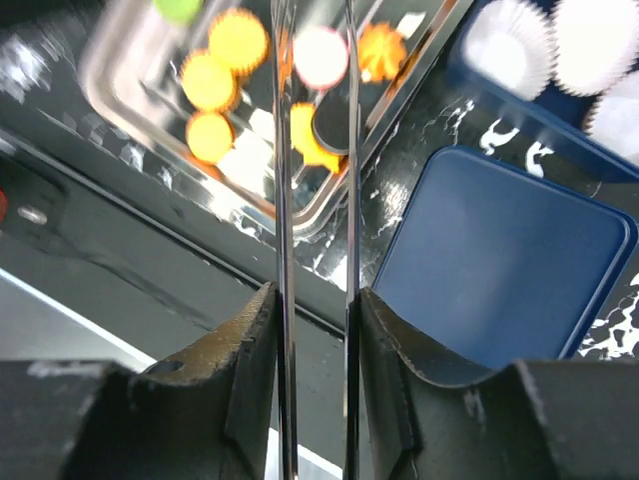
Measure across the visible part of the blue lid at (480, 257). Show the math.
Physical size: about 18.7 cm
Edge pixels: (402, 223), (599, 308)
Apparent size = sqrt((599 - 402)^2 + (308 - 223)^2) = 215 px
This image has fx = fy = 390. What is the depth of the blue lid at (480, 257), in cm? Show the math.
Distance = focal length * physical size / apparent size = 390 * 18.7 / 215 = 33.9 cm
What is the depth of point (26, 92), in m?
0.37
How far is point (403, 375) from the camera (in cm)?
7.0
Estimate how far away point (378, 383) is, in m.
0.09
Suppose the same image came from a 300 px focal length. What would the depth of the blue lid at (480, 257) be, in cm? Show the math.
Distance = focal length * physical size / apparent size = 300 * 18.7 / 215 = 26.1 cm
